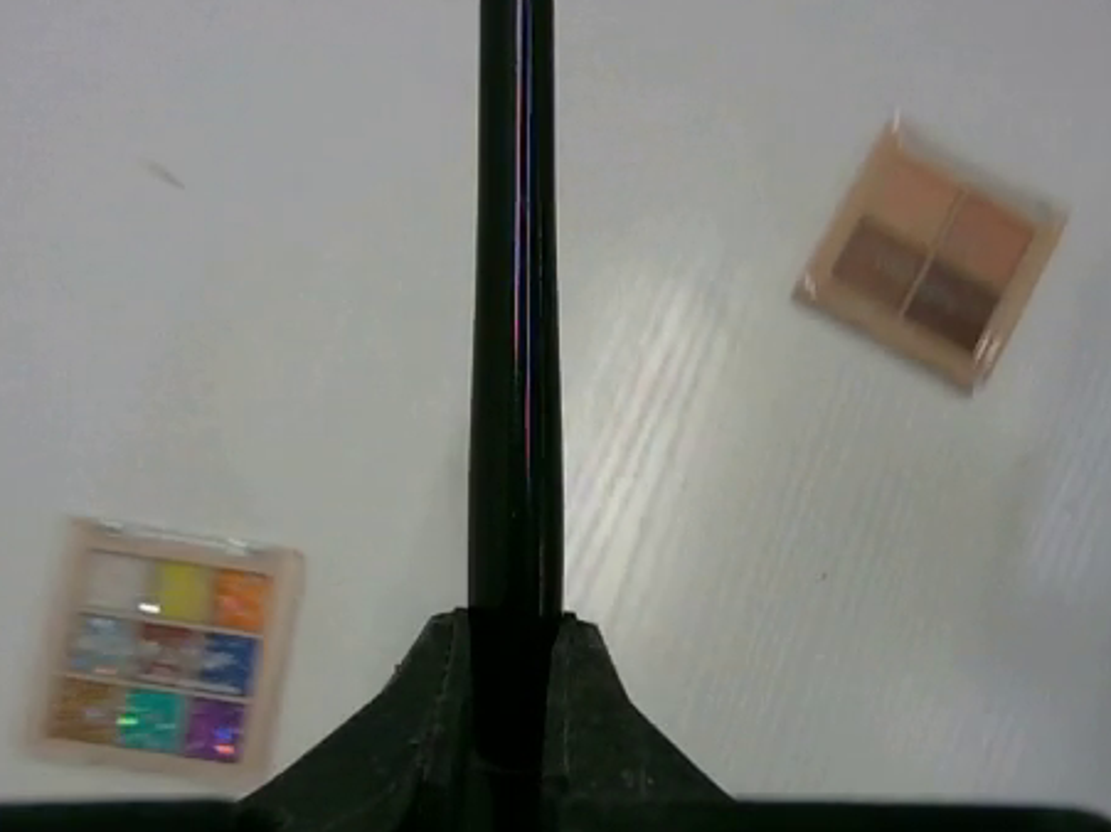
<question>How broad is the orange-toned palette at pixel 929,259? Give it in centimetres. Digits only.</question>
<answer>6.8</answer>
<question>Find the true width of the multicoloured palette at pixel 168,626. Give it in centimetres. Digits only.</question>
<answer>7.0</answer>
